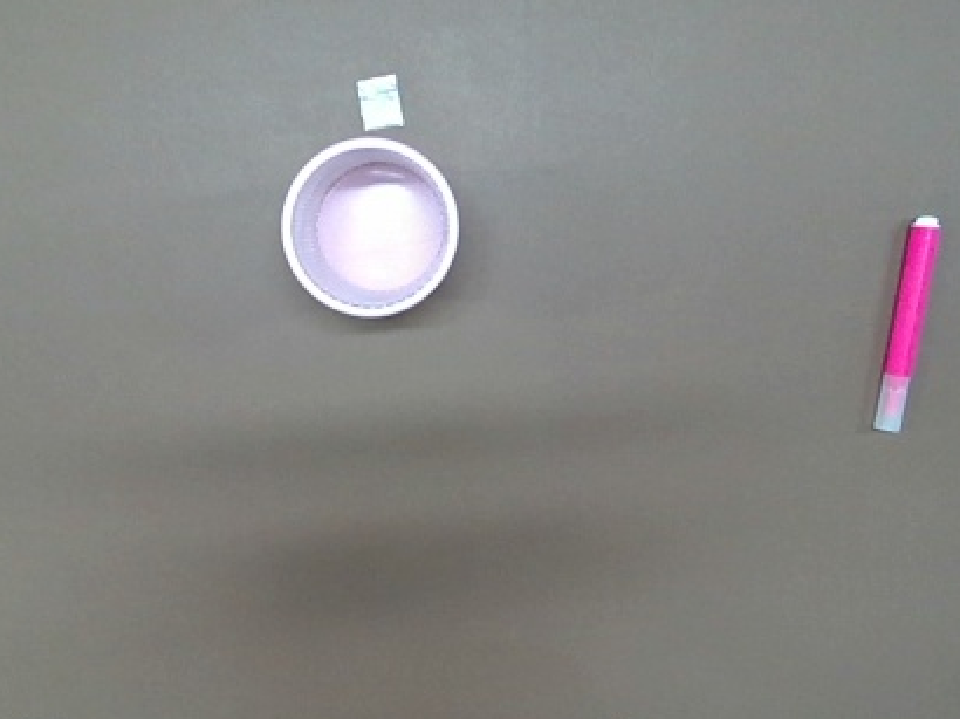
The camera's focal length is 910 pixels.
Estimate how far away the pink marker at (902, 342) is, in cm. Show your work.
Physical size ≈ 13.3 cm
Opposite edges: (885, 432), (927, 216)
Size in the image = √((927 − 885)² + (432 − 216)²) = 220 px
Depth = focal length × physical size ÷ size in the image = 910 × 13.3 ÷ 220 = 55.0 cm
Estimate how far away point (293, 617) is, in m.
0.606
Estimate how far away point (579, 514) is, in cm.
58.6
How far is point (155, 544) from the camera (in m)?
0.597
